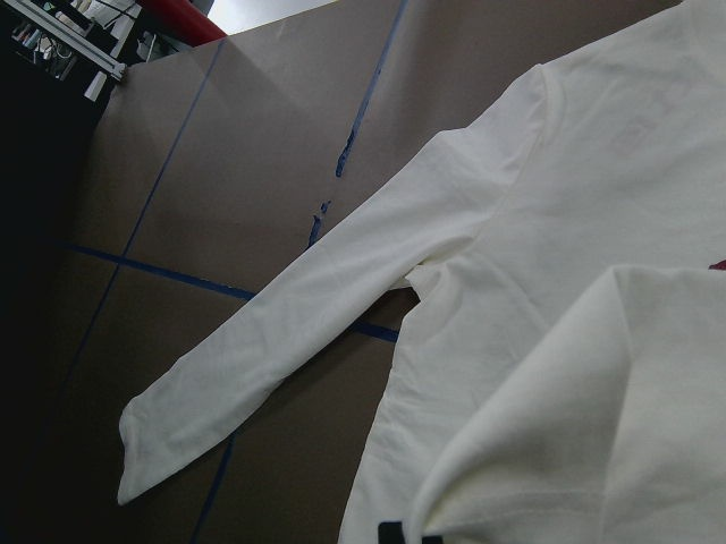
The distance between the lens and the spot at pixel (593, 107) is thirty-nine centimetres.
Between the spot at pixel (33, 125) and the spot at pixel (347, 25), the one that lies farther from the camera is the spot at pixel (33, 125).
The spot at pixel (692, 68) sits thirty-five centimetres from the camera.
